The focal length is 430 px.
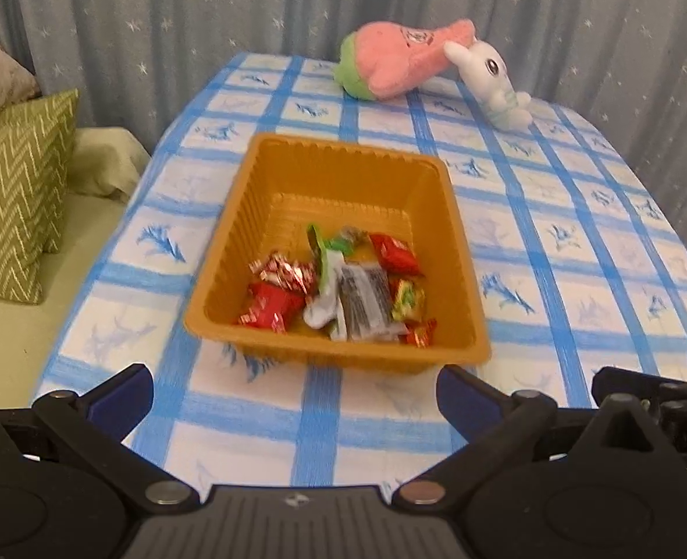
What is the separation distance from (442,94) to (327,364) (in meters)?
0.649

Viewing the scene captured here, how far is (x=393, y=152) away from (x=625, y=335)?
1.103 ft

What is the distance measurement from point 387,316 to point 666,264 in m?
0.476

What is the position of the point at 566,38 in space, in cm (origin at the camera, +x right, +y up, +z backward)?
(54.2, 55.0, -80.7)

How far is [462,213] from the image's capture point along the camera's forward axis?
51.4 centimetres

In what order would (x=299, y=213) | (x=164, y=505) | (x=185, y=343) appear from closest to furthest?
(x=164, y=505) → (x=185, y=343) → (x=299, y=213)

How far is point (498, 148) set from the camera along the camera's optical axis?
0.647 meters

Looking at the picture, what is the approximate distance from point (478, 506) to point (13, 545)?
0.068 m

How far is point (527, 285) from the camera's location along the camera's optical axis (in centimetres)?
44.4

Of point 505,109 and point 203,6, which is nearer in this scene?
point 505,109

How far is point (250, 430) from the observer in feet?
0.972

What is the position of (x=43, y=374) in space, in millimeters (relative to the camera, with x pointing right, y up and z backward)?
(-242, -81, -288)

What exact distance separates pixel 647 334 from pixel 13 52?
1.448 metres

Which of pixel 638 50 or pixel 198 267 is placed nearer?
pixel 198 267

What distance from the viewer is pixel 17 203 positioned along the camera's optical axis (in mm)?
654

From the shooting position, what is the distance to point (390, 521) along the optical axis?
2.23 inches

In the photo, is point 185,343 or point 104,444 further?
point 185,343

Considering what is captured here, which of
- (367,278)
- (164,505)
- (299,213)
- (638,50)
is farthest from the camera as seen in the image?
(638,50)

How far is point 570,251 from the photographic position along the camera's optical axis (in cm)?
49.6

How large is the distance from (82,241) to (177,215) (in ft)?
1.837

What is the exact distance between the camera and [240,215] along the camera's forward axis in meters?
0.368

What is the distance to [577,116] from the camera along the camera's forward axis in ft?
2.775

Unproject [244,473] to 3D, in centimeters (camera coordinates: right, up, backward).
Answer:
(-6.5, -13.4, -27.3)
